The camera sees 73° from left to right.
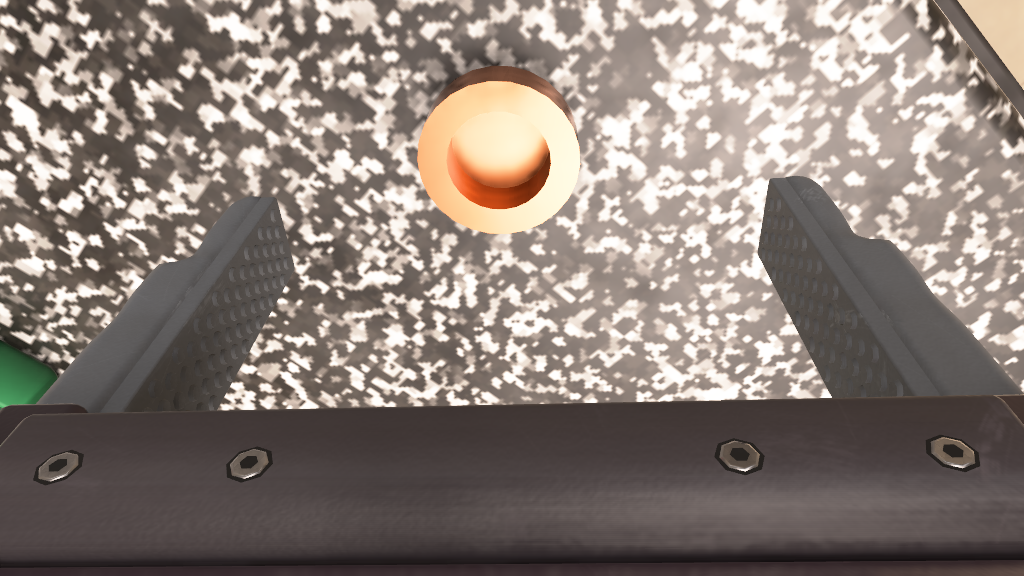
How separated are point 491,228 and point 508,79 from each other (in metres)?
0.05

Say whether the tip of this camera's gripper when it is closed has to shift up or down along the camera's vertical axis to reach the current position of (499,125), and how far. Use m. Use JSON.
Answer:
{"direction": "up", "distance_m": 0.044}

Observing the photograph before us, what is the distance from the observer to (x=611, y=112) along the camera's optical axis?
248 mm

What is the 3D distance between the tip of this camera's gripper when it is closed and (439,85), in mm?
102

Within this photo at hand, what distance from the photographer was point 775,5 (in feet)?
0.74

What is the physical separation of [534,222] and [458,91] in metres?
0.05

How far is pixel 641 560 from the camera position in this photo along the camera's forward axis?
6.3cm

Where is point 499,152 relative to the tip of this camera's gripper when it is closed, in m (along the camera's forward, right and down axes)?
(0.094, -0.006, -0.035)

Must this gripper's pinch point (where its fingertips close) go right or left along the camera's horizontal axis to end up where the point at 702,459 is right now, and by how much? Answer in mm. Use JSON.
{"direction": "right", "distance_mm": 17}

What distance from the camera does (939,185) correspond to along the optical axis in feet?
0.85

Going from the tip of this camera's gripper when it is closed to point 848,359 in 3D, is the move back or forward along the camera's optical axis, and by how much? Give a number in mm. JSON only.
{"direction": "back", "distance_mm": 47}

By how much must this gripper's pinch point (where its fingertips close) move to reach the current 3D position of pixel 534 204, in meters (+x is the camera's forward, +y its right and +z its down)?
(0.085, 0.006, -0.015)

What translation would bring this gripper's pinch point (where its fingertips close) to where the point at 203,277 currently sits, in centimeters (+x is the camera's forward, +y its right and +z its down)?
(-3.2, -6.0, 1.3)

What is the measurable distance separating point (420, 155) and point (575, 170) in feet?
0.18

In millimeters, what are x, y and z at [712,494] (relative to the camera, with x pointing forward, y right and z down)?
(66, 19, 20)

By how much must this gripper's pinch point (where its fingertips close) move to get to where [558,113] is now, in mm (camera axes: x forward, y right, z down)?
(67, 13, -43)

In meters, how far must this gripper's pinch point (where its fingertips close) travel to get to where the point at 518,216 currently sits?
0.09

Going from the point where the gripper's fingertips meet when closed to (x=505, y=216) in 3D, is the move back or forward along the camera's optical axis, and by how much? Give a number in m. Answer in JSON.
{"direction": "forward", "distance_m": 0.088}

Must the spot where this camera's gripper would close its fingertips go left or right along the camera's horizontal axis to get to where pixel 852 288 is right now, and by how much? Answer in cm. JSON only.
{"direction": "right", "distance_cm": 5.5}

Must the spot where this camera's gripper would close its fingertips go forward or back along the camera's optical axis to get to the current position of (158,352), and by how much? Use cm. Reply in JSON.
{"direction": "back", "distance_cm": 5.1}
